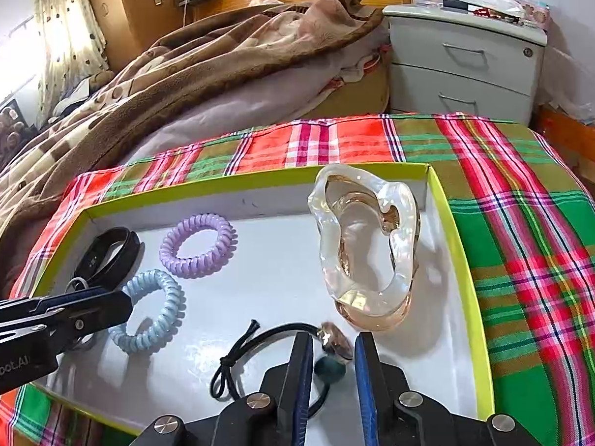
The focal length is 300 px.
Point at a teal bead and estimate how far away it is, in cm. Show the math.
Pixel: (329, 370)
Endpoints: (318, 358), (340, 379)
Size in pixels = sqrt((340 - 318)^2 + (379 - 358)^2) = 30 px
True size: about 1.3 cm
Distance from the camera = focal length * true size / size in pixels = 300 * 1.3 / 30 = 13.0 cm
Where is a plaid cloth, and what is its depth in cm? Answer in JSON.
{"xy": [558, 287], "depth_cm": 13.8}
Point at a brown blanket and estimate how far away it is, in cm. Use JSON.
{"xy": [252, 54], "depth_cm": 48.1}
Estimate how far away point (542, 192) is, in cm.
18.6
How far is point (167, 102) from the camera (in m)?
0.415
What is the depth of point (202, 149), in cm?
26.7
